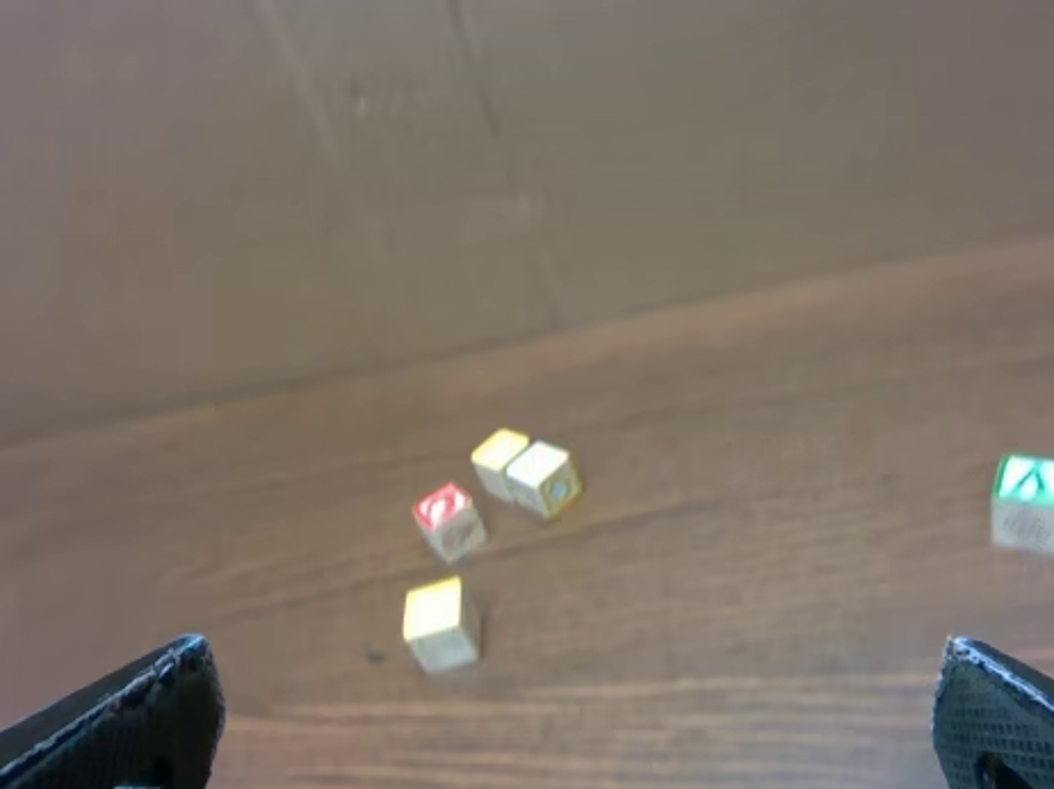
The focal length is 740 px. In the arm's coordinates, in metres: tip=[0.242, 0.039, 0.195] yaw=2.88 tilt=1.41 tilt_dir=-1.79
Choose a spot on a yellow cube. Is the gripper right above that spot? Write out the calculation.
Yellow cube: at (439, 621)
Spot straight below the gripper: below the image
Offset right in the image ≈ -0.124 m
Offset up in the image ≈ 0.185 m
Image right, in the arm's axes = (cos(yaw), sin(yaw)) = (cos(2.88), sin(2.88)) = (-0.966, 0.259)
Image up, in the arm's axes = (-sin(yaw), cos(yaw)) = (-0.259, -0.966)
Move = offset right × image right + offset up × image up = -0.124 × (-0.966, 0.259) + 0.185 × (-0.259, -0.966) = (0.072, -0.211) m
New position = tip + move = (0.242, 0.039) + (0.072, -0.211) = (0.314, -0.172) m
Length of the move = √(0.072² + (-0.211)²) = 0.223 m
Lined up (within 0.02 m)? 0.223 ≥ 0.02, so no
